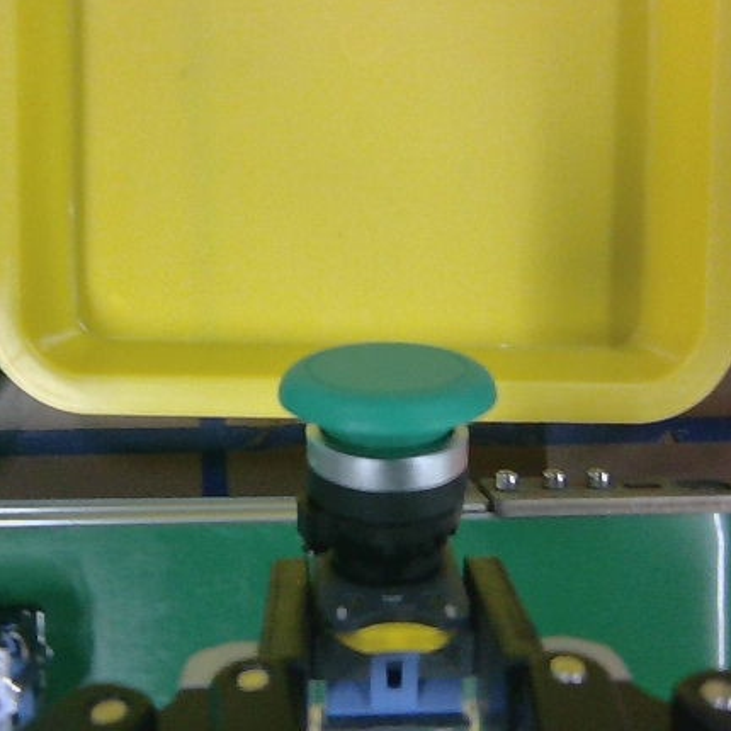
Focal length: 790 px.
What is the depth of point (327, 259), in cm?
29.9
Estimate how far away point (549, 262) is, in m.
0.299
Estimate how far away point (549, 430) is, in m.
0.304
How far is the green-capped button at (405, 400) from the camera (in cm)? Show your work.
Physical span ≈ 3.8 cm
Edges: (281, 400), (493, 400)
Apparent span = 493 − 281 = 212 px
Depth = focal length × physical span ÷ apparent span = 790 × 3.8 ÷ 212 = 14.2 cm
